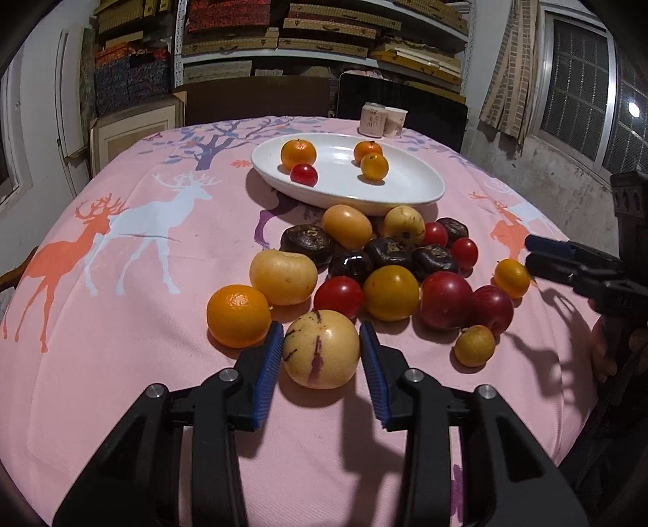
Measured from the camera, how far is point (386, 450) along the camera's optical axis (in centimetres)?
9.7

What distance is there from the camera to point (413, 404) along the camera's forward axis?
6.5cm

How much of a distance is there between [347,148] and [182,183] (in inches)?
10.80

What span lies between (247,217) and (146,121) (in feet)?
4.444

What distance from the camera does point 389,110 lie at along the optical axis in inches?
21.49

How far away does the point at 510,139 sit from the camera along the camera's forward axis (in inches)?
44.42

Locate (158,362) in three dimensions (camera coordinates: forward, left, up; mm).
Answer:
(116, 95, -56)

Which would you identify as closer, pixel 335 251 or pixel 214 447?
pixel 214 447

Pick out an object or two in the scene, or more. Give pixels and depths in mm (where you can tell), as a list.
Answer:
- pink-clothed desk (122, 365): 108 mm
- orange (238, 315): 124 mm
- white plate (405, 195)

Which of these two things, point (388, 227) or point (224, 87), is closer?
point (388, 227)

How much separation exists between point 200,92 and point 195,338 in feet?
4.756

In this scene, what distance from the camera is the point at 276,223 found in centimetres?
23.5

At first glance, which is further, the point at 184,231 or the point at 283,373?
the point at 184,231

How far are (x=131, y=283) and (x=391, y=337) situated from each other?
0.197 meters

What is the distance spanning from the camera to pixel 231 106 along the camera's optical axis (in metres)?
1.105

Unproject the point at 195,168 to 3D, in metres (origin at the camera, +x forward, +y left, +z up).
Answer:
(0.328, 0.193, 0.152)

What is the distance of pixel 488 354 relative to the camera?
0.127 m

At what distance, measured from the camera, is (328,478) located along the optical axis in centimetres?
8.4
